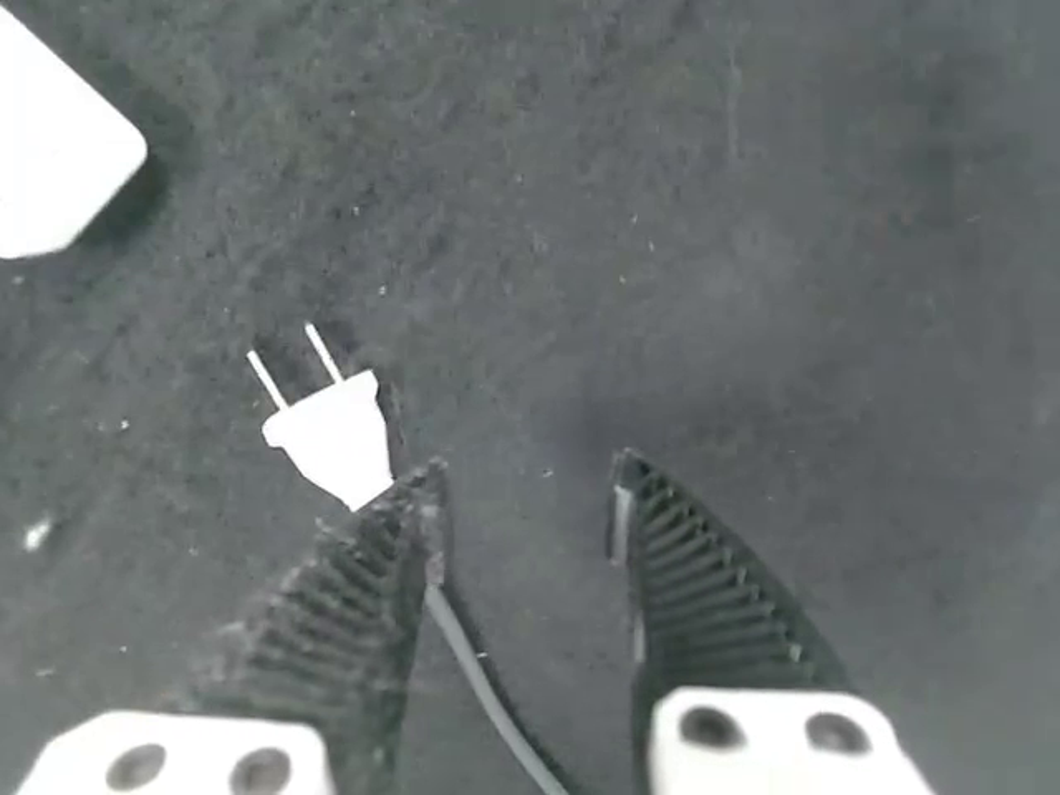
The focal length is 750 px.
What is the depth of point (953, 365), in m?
0.185
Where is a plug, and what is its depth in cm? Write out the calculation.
Pixel: (333, 431)
Edge pixels: (262, 430), (377, 407)
Apparent size = √((377 - 262)² + (430 - 407)²) = 117 px
True size ≈ 2.5 cm
Depth = focal length × true size / apparent size = 750 × 2.5 / 117 = 16.0 cm
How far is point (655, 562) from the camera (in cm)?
10.3
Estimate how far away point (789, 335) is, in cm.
17.6
